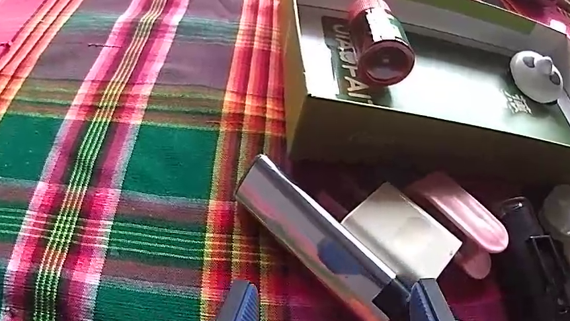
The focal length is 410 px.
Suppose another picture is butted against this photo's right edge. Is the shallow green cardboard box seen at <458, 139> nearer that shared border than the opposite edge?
yes
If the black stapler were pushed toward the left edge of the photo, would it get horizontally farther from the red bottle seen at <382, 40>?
no
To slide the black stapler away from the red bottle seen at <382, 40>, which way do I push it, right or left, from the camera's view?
right
